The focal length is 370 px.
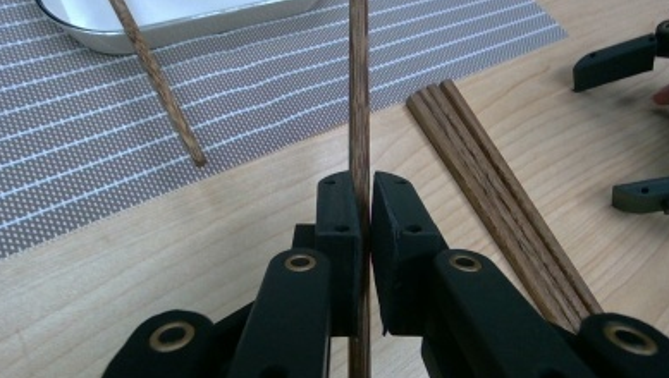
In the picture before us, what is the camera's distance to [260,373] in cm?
4.8

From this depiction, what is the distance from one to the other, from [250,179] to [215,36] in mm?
86

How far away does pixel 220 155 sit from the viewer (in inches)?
6.49

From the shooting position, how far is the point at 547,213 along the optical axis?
191mm

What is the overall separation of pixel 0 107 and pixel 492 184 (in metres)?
0.222

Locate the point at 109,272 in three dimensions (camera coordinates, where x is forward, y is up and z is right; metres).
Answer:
(0.135, -0.031, -0.083)

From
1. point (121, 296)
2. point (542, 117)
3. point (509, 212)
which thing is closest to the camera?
point (121, 296)

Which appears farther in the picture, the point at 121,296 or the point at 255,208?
the point at 255,208

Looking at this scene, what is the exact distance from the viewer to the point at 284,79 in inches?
7.54

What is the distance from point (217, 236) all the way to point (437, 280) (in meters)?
0.103

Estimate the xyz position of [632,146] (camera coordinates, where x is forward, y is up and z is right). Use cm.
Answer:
(22.7, 2.5, 17.9)

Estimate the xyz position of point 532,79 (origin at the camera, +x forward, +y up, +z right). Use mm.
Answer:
(235, 68, 123)

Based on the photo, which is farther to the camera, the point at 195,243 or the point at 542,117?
the point at 542,117

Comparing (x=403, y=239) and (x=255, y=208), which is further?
(x=255, y=208)

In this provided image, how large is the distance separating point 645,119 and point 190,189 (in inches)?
10.88

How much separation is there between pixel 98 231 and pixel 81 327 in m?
0.035

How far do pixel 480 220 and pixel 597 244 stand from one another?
65 mm

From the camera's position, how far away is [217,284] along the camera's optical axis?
5.57 inches

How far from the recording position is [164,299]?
135mm

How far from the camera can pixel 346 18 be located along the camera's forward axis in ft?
0.733

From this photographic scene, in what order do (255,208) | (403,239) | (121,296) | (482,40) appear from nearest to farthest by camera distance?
(403,239) → (121,296) → (255,208) → (482,40)

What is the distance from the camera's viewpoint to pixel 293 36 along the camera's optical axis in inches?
8.13

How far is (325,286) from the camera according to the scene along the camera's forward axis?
0.214 feet
